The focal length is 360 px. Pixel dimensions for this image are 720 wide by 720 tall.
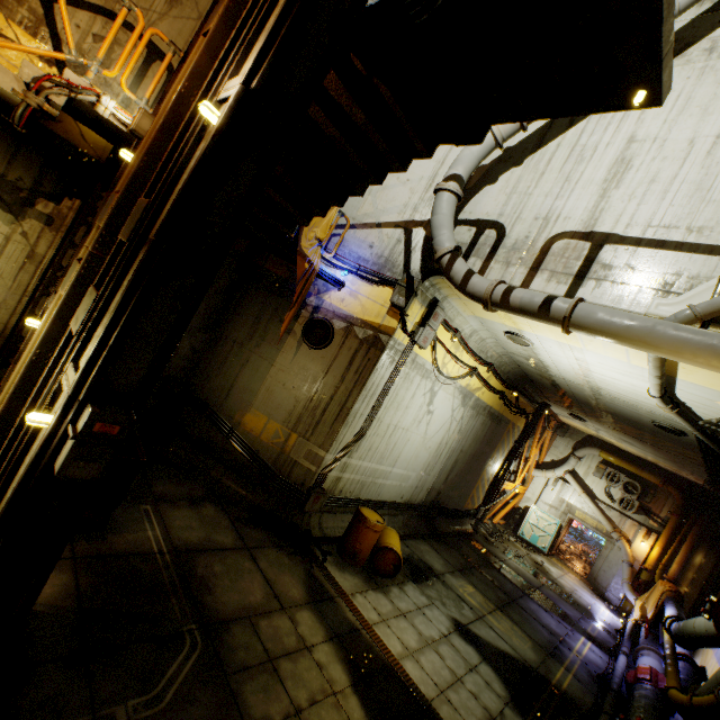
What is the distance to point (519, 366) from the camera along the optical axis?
13.5 metres

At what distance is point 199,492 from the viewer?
831 centimetres

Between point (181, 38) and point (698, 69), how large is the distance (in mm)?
9671

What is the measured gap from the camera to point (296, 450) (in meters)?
8.98

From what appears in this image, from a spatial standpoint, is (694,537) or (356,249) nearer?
(356,249)

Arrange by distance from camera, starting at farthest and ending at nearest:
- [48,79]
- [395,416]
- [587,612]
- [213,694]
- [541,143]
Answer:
1. [587,612]
2. [395,416]
3. [541,143]
4. [48,79]
5. [213,694]

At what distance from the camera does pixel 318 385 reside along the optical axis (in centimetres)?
904

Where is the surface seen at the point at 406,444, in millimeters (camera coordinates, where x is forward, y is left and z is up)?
(11117, -1442, -2623)

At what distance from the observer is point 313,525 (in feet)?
30.6

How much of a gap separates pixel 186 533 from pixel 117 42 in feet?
29.9

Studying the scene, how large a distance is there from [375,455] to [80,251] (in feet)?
26.1

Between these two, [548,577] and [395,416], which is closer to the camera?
[395,416]

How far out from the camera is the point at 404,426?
10680mm

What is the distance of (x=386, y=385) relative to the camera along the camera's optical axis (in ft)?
30.7

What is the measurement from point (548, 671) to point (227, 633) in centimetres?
834

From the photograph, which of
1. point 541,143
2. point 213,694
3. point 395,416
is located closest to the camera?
point 213,694

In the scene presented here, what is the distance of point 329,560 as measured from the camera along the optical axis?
27.6 feet

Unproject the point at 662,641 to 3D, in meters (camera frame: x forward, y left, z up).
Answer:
(12.50, -10.49, -9.79)

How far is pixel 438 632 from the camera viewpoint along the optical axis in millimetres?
7992

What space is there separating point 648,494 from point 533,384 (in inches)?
385

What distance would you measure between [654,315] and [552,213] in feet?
9.59

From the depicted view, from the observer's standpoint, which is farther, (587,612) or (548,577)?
(548,577)

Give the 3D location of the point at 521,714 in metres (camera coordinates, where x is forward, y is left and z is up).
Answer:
(6.90, -3.10, -6.81)
